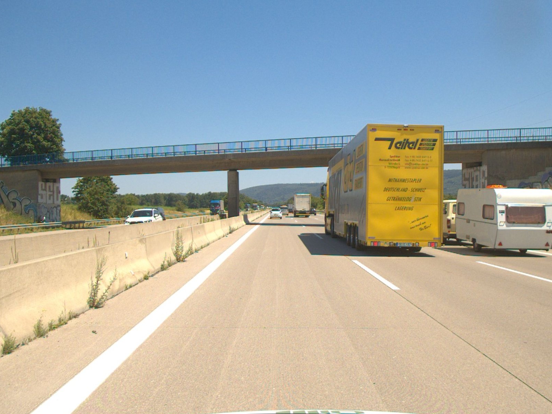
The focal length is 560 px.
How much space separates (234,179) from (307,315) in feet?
150

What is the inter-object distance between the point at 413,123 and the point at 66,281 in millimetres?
12038

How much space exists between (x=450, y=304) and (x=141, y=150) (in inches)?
1940

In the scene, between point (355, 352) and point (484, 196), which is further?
point (484, 196)

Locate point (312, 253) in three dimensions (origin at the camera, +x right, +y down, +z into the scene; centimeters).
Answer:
(122, 149, 1868)

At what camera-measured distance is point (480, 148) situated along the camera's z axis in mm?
43903

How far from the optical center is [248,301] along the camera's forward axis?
9.11 m

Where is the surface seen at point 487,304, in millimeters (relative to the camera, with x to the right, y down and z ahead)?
(3391, 1500, 8868)

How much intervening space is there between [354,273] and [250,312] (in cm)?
532

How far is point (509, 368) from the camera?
5317 millimetres

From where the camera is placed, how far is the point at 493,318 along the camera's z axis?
774cm

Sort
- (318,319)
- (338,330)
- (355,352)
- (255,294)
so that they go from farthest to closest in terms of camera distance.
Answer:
1. (255,294)
2. (318,319)
3. (338,330)
4. (355,352)

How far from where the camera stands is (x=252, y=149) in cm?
5747

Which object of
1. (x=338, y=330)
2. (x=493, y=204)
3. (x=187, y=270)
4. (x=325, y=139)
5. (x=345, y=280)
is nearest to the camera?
(x=338, y=330)

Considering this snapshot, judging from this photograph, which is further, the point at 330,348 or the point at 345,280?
the point at 345,280

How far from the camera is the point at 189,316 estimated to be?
25.6ft

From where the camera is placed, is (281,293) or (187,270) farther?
(187,270)

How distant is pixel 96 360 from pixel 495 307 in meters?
6.02

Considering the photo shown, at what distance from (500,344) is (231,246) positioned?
52.2 feet

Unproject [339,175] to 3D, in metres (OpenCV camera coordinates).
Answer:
(2.99, -1.43, 26.06)

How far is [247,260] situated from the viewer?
1594cm

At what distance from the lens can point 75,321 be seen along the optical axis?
745 cm

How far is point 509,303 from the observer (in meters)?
9.02
